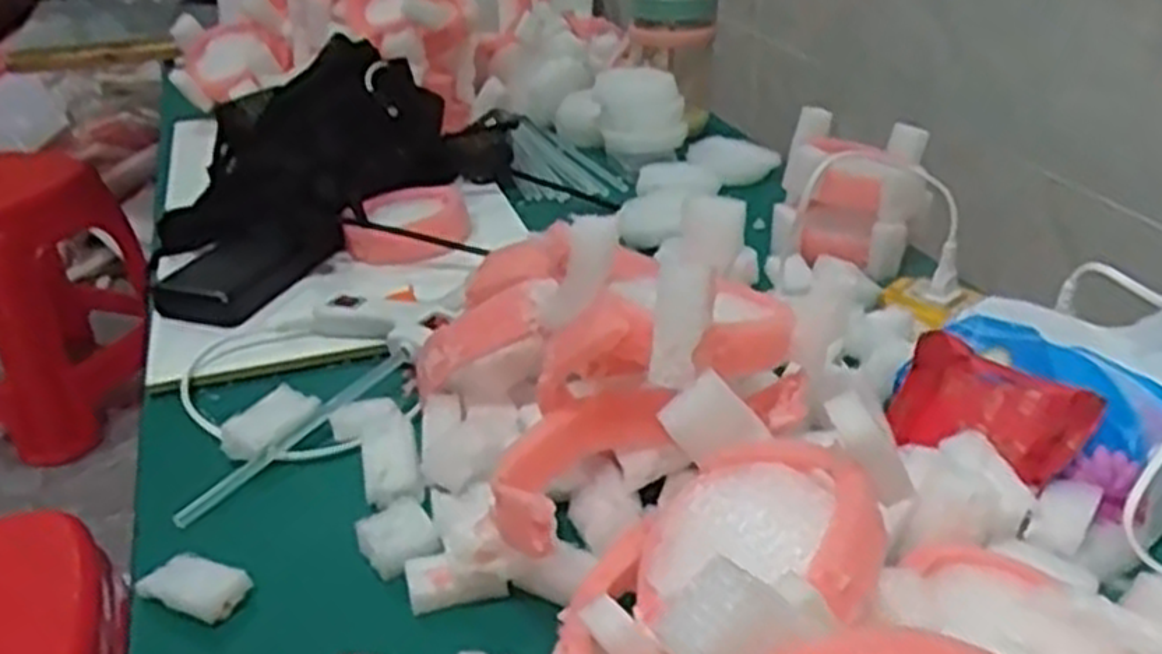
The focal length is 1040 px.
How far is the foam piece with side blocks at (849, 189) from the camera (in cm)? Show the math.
Edges: (911, 126), (874, 280)
True size ≈ 12.8 cm
Apparent size = √((911 − 874)² + (280 − 126)²) = 158 px
Depth = focal length × true size ÷ apparent size = 1040 × 12.8 ÷ 158 = 84.3 cm
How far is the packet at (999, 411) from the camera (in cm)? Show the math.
Edges: (905, 375), (1083, 448)
True size ≈ 10.2 cm
Apparent size = √((1083 − 905)² + (448 − 375)²) = 192 px
Depth = focal length × true size ÷ apparent size = 1040 × 10.2 ÷ 192 = 55.2 cm
